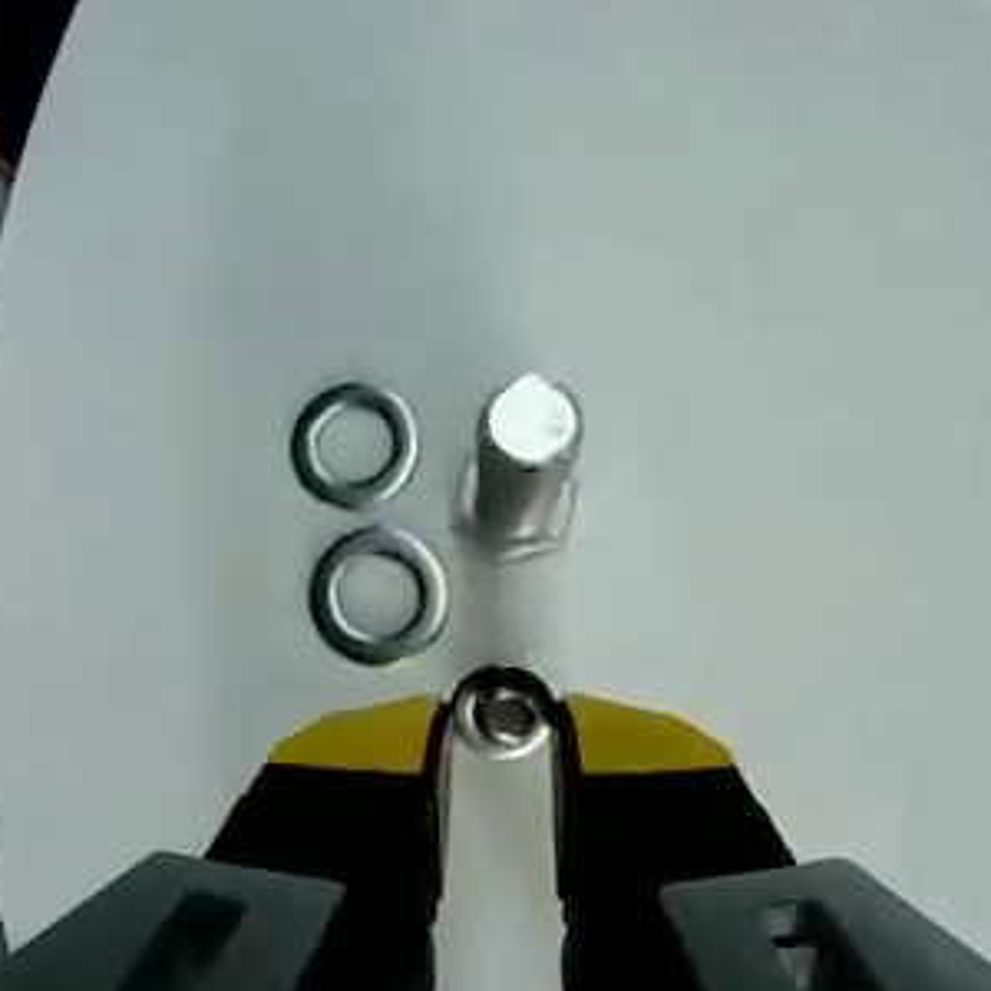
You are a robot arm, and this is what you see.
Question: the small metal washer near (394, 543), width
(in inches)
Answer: 1.4 in

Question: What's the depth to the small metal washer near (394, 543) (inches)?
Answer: 7.0 in

